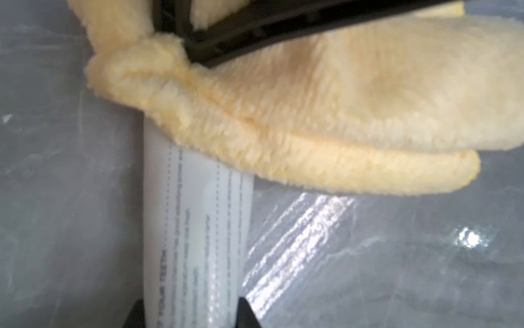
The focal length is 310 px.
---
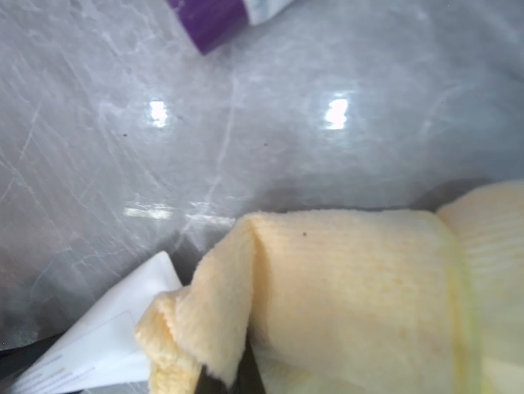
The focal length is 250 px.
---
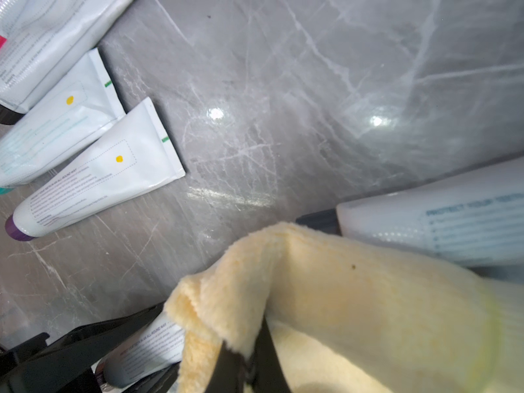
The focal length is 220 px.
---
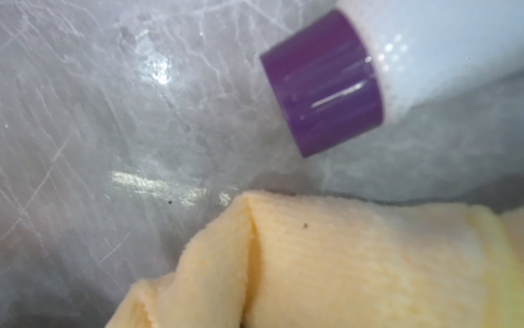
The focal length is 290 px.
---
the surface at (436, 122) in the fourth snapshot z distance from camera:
3 inches
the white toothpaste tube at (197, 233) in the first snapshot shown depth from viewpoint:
3 inches
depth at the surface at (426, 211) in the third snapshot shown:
3 inches
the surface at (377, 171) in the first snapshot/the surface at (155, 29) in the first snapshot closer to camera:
The surface at (155, 29) in the first snapshot
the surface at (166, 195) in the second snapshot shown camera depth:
4 inches
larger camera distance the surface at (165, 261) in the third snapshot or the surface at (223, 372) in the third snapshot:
The surface at (165, 261) in the third snapshot
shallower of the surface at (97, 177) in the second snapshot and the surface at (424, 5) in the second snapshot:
The surface at (424, 5) in the second snapshot
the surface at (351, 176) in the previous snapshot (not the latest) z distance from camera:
4 inches
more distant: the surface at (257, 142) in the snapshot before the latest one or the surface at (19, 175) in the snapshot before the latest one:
The surface at (19, 175) in the snapshot before the latest one
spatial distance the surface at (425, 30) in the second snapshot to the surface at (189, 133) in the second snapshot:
4 inches
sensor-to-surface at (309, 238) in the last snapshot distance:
3 inches
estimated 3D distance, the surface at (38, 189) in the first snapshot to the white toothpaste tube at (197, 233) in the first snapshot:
2 inches
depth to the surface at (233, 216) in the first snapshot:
4 inches
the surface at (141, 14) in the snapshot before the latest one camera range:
5 inches
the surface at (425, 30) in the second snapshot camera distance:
4 inches
